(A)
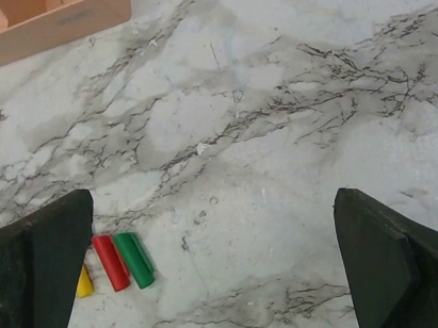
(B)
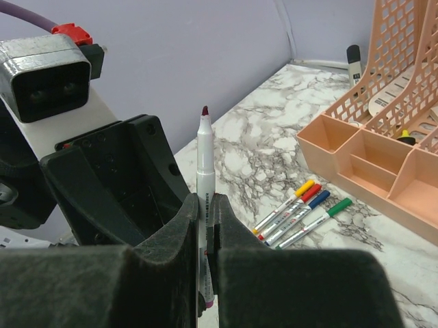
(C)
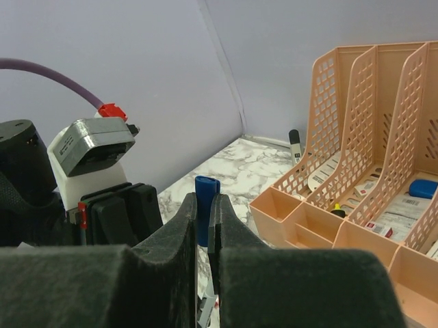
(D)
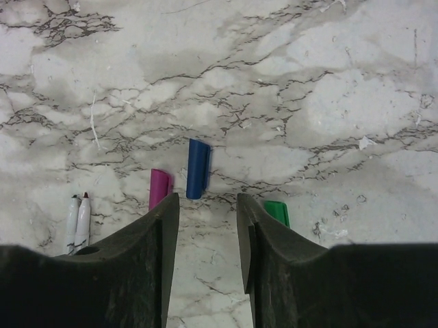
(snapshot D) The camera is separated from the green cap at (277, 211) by eighteen centimetres.
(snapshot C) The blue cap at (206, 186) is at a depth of fourteen centimetres.
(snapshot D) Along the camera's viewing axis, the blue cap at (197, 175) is eighteen centimetres out.
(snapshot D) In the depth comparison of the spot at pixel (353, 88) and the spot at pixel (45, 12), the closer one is the spot at pixel (353, 88).
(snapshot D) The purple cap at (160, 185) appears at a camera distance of nineteen centimetres.
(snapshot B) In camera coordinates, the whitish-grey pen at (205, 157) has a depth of thirteen centimetres.
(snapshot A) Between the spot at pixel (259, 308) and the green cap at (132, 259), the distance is nine centimetres.
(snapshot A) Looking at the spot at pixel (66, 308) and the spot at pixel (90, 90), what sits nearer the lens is the spot at pixel (66, 308).
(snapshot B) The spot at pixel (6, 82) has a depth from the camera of fourteen centimetres.
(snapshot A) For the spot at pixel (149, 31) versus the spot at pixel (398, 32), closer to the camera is the spot at pixel (398, 32).
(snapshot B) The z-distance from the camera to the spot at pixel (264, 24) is seventy-seven centimetres.
